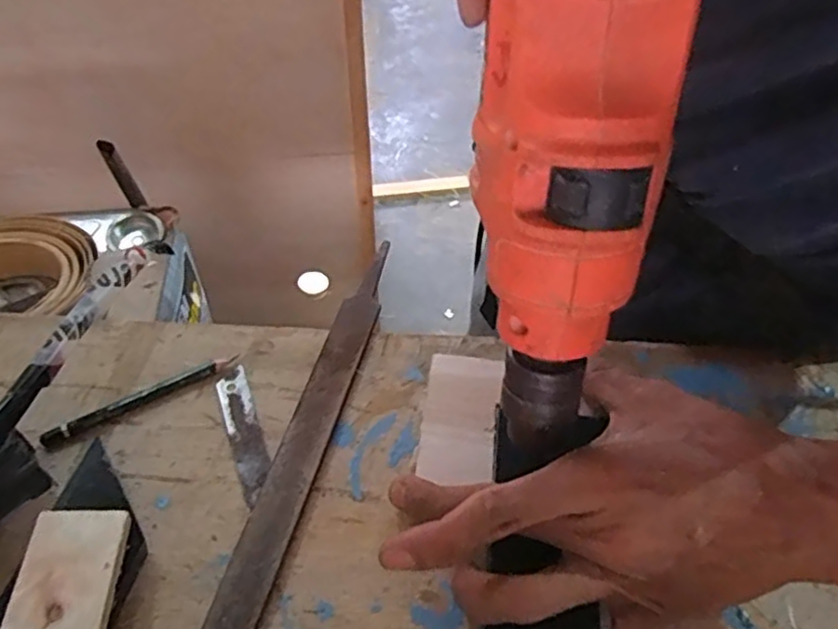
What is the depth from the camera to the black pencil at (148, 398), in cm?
36.4
